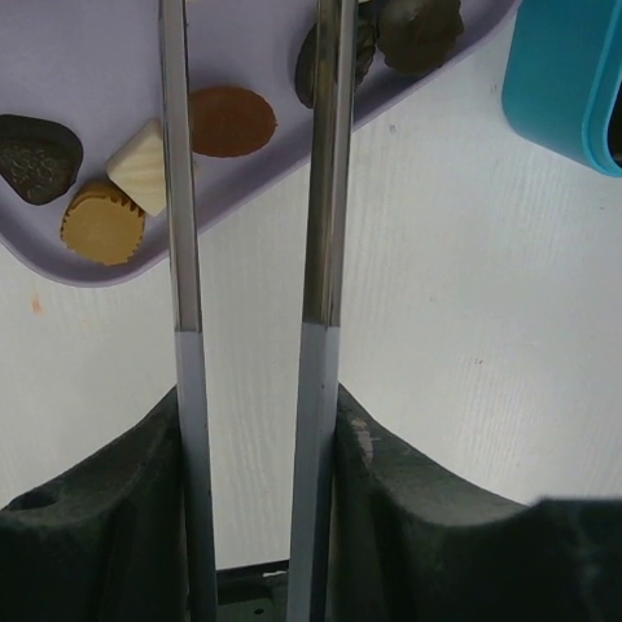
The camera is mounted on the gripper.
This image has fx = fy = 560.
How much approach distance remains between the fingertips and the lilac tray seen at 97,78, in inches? 4.3 in
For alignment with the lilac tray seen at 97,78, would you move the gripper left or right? Left
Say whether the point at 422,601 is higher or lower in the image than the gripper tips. Lower
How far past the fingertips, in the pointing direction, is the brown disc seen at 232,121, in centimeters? 9.4 cm
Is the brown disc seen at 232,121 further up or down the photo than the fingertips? Up
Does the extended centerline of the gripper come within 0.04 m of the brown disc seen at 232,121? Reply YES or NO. YES
